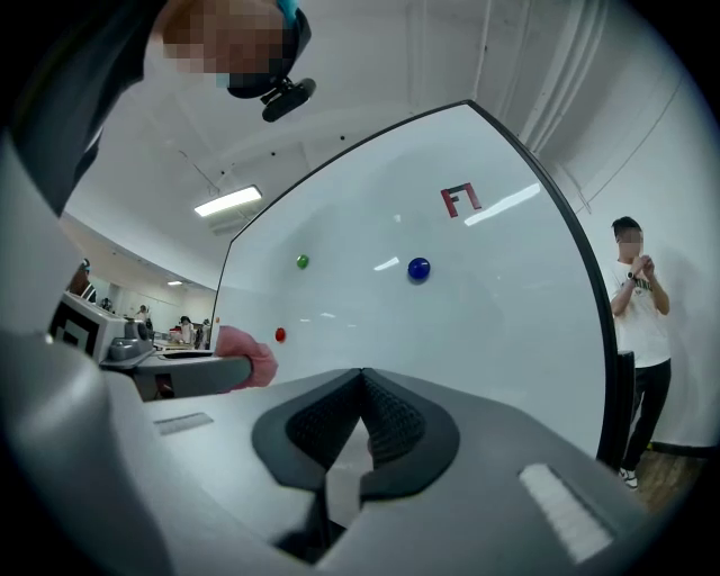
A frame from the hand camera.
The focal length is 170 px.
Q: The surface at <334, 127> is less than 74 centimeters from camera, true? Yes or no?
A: No
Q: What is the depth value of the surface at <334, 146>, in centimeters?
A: 194.1 centimeters
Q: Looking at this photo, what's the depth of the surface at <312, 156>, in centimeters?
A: 207.1 centimeters
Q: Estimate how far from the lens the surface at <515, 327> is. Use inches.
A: 6.2 inches
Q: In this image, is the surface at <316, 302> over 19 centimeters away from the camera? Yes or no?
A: Yes
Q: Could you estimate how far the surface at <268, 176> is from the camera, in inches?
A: 91.0 inches
